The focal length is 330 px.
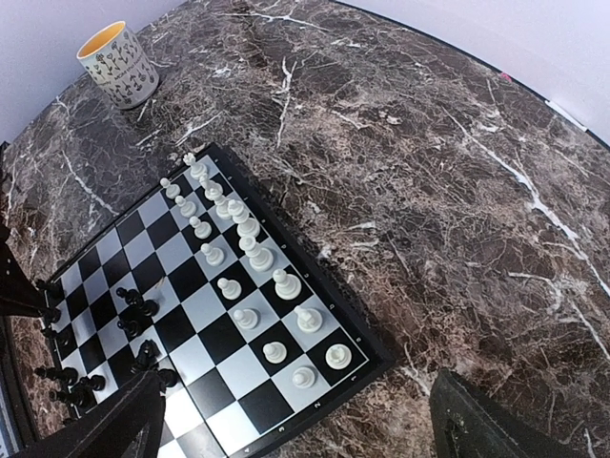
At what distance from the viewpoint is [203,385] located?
8.91 inches

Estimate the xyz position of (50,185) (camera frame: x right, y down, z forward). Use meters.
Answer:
(-0.391, -0.070, 0.417)

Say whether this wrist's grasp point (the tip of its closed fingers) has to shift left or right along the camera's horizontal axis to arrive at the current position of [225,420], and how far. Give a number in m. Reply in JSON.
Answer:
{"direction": "left", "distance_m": 0.053}

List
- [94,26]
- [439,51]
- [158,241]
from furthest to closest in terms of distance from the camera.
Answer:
[94,26] > [439,51] > [158,241]

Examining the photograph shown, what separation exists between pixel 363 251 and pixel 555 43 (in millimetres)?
344

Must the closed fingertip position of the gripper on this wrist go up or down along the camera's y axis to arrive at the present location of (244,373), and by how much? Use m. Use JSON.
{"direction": "down", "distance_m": 0.055}

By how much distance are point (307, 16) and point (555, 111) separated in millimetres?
398

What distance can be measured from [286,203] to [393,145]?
12.1 cm

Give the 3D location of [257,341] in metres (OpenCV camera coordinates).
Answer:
(-0.029, 0.083, 0.234)

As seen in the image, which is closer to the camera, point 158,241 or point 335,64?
point 158,241

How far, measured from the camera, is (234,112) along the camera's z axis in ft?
1.248

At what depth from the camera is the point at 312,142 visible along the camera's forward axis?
33.1 centimetres

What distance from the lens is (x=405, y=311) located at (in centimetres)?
23.8

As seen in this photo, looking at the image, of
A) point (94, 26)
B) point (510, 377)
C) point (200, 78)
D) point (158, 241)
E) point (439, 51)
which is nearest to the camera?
point (510, 377)

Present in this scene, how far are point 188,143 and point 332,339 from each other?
11.12 inches

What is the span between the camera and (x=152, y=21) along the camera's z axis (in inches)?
24.58

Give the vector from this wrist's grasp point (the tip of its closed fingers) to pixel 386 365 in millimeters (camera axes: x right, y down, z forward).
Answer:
(62, 43, 115)

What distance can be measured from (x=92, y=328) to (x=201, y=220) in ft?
0.510

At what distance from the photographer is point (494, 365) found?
0.202 m

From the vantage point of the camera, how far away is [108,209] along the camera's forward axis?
35.7cm

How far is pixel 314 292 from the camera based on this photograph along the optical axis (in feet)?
0.797

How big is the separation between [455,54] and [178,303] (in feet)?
1.436

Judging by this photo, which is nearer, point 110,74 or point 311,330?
point 311,330

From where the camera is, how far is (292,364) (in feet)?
0.728

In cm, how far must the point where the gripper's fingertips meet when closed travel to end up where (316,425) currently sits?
15.2

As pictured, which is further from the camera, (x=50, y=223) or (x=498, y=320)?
(x=50, y=223)

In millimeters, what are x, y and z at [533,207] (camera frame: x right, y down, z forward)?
(220, -20, 248)
